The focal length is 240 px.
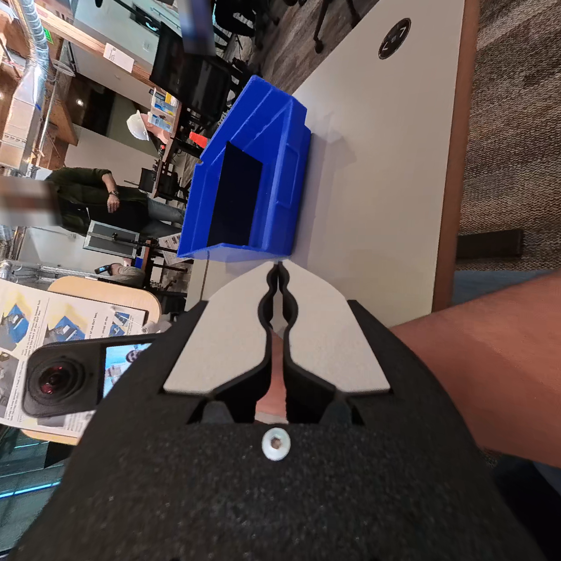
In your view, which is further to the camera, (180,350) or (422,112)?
(422,112)

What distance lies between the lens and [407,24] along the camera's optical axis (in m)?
0.234

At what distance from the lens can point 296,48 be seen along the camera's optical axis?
84.18 inches

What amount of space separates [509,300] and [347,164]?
8.57 inches

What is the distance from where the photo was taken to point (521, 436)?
0.334 feet

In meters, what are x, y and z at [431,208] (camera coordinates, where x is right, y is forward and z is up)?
(0.118, 0.183, 0.056)

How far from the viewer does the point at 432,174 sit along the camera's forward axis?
18.8cm

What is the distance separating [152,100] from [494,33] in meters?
2.553

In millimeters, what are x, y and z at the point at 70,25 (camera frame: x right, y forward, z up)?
(-3511, 3936, 4268)

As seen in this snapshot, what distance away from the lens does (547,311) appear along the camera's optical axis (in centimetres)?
9.7

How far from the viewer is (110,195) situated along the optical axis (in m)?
2.023

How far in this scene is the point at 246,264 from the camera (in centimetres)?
44.9

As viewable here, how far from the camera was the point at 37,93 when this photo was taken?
400.3 cm

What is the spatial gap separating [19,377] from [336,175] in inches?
28.23

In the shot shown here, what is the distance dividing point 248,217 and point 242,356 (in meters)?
0.391

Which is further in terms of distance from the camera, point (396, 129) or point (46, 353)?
point (396, 129)

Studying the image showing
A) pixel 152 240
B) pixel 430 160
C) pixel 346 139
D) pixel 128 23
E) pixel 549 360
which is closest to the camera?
pixel 549 360

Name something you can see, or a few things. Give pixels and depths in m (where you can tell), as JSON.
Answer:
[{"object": "grey table", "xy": [379, 182], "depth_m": 0.228}, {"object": "blue bin", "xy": [273, 170]}]
